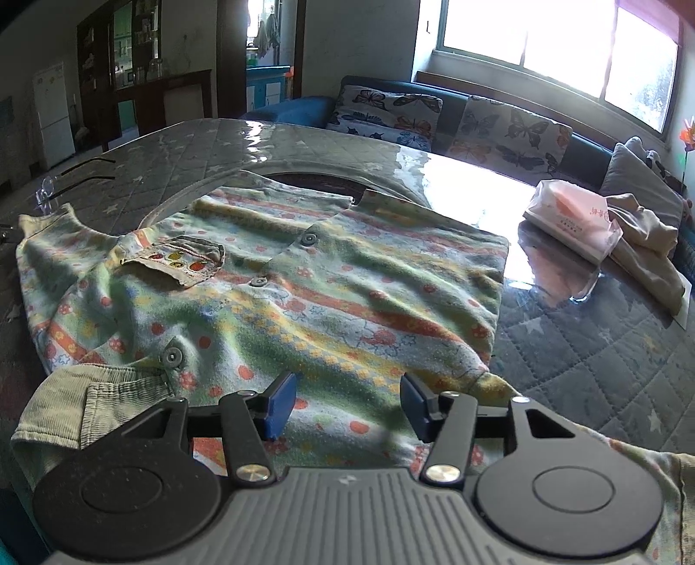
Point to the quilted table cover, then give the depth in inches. 608,348, 8.3 in
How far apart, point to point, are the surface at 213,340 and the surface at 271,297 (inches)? roughly 2.2 in
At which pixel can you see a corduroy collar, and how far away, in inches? 87,404, 5.2 in
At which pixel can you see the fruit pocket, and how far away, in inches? 183,261, 9.8 in
